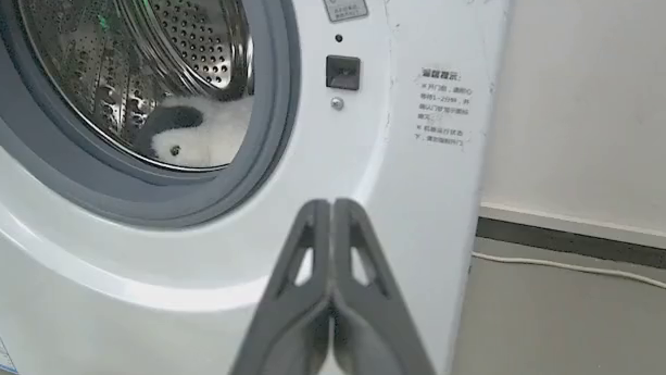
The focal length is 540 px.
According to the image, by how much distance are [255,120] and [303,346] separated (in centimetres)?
31.9

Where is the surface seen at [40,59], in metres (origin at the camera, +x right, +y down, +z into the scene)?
(-0.298, -0.131, 0.530)

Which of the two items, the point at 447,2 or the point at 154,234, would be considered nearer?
the point at 447,2

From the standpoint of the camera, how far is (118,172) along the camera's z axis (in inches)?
21.02

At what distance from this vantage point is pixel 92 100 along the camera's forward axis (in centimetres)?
57.1

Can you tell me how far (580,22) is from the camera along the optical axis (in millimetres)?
760

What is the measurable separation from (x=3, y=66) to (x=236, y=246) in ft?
0.932

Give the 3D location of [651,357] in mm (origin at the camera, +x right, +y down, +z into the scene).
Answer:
(447, 238, 750)

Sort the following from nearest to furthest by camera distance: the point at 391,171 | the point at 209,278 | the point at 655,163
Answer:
the point at 391,171
the point at 209,278
the point at 655,163

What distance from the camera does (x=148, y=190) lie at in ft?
1.667

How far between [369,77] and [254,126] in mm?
96

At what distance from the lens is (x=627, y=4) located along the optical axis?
73.0 cm

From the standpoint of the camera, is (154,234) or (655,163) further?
(655,163)

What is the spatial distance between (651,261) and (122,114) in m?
0.842

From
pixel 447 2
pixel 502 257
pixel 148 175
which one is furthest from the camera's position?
pixel 502 257

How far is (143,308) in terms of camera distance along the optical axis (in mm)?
511

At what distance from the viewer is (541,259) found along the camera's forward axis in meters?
0.918

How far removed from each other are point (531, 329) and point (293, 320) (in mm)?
803

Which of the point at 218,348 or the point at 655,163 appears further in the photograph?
the point at 655,163

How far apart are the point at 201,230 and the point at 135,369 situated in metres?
0.219

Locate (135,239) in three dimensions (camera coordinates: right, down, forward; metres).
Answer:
(-0.187, 0.049, 0.496)

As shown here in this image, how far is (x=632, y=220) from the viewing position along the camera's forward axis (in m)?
0.870

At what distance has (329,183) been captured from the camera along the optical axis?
39.4 centimetres
